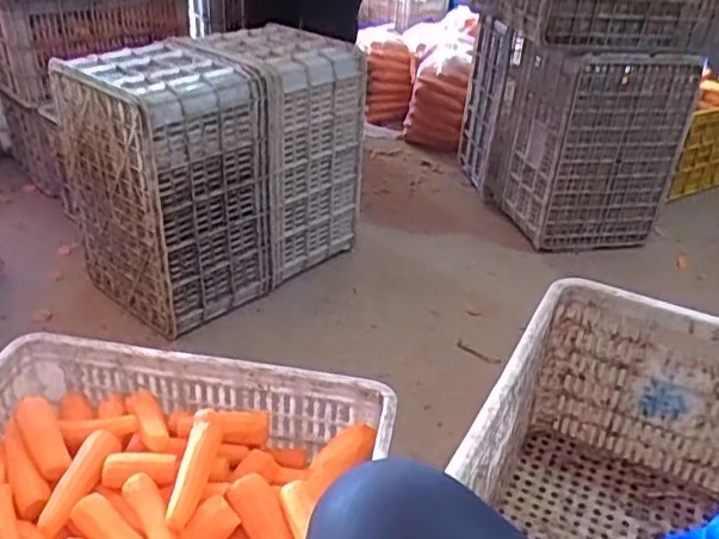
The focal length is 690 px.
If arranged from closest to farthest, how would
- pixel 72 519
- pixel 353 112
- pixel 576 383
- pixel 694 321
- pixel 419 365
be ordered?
pixel 72 519
pixel 694 321
pixel 576 383
pixel 419 365
pixel 353 112

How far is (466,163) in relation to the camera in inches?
106.25

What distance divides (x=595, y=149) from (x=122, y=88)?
127.6cm

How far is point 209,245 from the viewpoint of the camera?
1.462 m

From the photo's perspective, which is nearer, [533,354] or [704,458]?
[533,354]

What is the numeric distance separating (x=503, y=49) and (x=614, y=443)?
188.0cm

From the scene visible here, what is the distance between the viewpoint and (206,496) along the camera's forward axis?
0.818 meters

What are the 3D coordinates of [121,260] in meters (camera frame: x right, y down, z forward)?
(-0.520, -0.020, 1.501)

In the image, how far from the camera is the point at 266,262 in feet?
5.364

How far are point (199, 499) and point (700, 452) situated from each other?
811 mm

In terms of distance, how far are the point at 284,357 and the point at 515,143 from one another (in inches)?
49.09

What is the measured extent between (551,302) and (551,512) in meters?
0.339

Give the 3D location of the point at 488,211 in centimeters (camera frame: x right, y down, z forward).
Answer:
(42.7, -19.2, 228.0)

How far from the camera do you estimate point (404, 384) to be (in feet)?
4.520

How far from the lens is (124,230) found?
1.437 m

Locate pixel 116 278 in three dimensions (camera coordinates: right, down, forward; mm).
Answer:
(-547, 20, 1547)

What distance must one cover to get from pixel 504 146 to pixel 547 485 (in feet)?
4.958

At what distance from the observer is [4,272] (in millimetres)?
1671

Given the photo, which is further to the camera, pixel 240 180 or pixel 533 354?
pixel 240 180

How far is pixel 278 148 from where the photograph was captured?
1.568 m

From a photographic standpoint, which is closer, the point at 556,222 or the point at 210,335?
the point at 210,335

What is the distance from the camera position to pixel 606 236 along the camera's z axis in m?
2.011

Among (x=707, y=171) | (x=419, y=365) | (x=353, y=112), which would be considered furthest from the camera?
(x=707, y=171)
